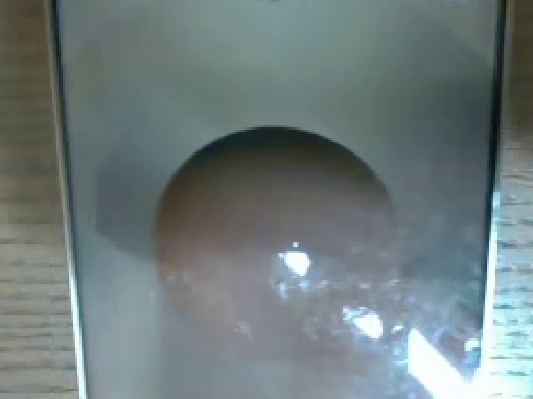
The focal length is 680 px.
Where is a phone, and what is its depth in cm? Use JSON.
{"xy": [279, 84], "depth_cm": 11.5}
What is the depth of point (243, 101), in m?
0.116
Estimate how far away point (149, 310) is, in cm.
12.5
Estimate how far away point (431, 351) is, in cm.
12.5
